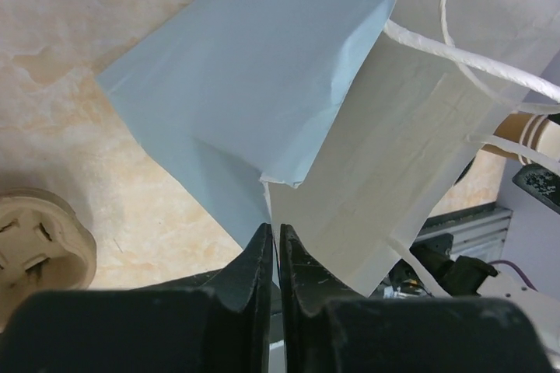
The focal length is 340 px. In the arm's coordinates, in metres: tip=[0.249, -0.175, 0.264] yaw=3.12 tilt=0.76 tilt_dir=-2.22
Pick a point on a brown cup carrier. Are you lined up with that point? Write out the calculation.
Brown cup carrier: at (17, 242)
Spot straight below the gripper: (162, 147)
Offset right in the image ≈ -0.136 m
Offset up in the image ≈ -0.070 m
Image right, in the arm's axes = (cos(yaw), sin(yaw)) = (cos(3.12), sin(3.12)) = (-1.000, 0.022)
Image up, in the arm's axes = (-sin(yaw), cos(yaw)) = (-0.022, -1.000)
Move = offset right * image right + offset up * image up = -0.136 * (-1.000, 0.022) + (-0.070) * (-0.022, -1.000) = (0.138, 0.067) m
New position = tip + move = (0.249, -0.175) + (0.138, 0.067) = (0.387, -0.108) m
Distance to move = sqrt(0.138^2 + 0.067^2) = 0.153 m
Lined up (within 0.02 m)? 0.153 >= 0.02, so no
